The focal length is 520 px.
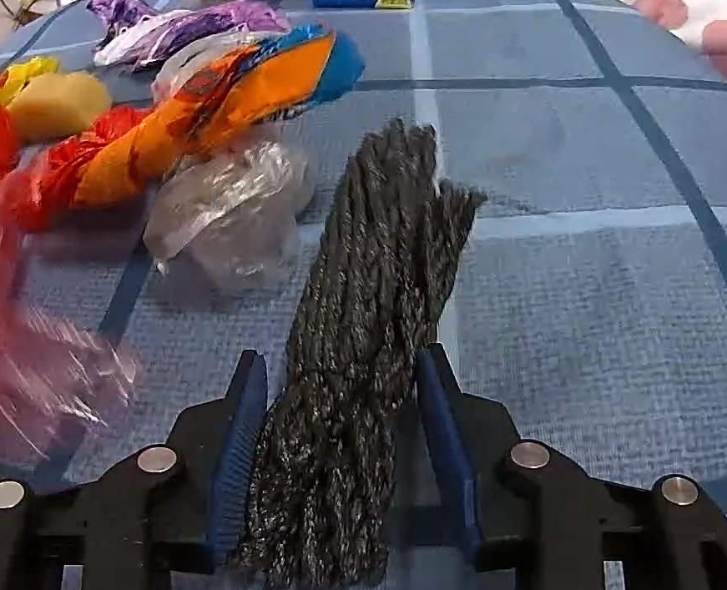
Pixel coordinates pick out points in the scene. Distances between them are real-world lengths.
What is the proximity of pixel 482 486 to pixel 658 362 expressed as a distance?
0.09 m

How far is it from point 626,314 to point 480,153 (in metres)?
0.09

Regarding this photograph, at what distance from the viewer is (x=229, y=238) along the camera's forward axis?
0.15 metres

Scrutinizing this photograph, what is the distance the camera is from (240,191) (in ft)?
0.48

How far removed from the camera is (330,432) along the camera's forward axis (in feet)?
0.38

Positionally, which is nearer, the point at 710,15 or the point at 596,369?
the point at 596,369

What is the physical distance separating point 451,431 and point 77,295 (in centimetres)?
14.5

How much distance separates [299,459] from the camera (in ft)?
0.36

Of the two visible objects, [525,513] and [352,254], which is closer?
[525,513]

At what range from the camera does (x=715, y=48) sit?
1.627ft

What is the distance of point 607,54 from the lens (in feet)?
0.82

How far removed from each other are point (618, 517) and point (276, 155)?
0.441ft

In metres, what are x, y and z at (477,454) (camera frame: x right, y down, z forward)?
(0.019, 0.027, 0.083)

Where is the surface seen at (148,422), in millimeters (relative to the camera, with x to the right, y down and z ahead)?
(-60, 38, 135)

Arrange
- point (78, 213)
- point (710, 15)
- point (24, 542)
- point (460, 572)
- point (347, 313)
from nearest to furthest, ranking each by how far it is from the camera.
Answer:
point (24, 542)
point (460, 572)
point (347, 313)
point (78, 213)
point (710, 15)

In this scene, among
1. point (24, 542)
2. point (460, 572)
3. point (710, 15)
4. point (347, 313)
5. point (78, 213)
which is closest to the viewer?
point (24, 542)

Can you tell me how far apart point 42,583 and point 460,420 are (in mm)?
77

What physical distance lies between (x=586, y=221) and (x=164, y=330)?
5.86 inches

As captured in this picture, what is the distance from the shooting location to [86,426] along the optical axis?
0.13 m

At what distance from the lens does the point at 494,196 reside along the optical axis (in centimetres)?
18.6

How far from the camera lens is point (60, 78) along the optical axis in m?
0.23

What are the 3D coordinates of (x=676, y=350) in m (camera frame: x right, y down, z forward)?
(0.092, 0.019, 0.131)

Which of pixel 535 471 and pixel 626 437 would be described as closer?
pixel 535 471
